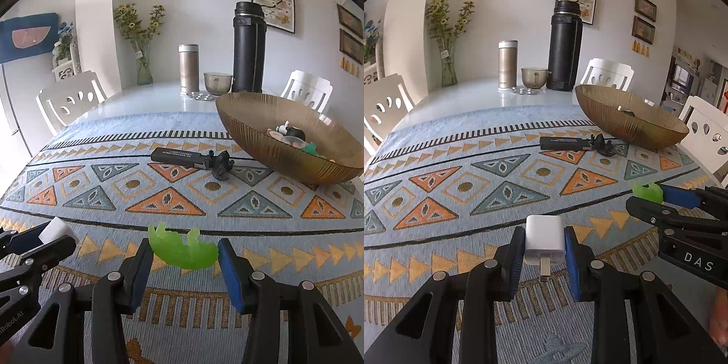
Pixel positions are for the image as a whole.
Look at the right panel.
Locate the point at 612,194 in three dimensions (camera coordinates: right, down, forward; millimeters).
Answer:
(80, 14, 198)

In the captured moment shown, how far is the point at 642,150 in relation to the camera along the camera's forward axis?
0.294m

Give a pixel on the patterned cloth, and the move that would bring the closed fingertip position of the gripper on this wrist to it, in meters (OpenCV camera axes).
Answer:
(439, 157), offset (-0.162, -0.078, 0.097)

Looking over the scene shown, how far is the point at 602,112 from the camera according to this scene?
251 mm

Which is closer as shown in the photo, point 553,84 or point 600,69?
point 553,84

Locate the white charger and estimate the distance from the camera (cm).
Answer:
(544,239), 10.4 cm

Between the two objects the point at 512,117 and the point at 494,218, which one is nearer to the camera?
the point at 494,218

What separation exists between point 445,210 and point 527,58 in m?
0.985

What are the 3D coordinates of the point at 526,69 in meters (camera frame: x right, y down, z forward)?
(-0.068, -0.406, 0.525)

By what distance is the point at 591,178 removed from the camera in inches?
8.51

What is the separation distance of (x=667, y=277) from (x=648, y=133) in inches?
8.10

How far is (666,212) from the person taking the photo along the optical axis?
102 mm

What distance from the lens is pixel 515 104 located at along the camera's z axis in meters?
0.412

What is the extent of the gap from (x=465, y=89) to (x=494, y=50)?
0.345m

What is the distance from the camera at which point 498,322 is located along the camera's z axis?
0.293ft

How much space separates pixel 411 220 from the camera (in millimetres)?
141

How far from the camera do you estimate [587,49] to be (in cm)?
85.8

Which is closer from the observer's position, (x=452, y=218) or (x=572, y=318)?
(x=572, y=318)

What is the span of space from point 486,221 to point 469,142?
6.44 inches
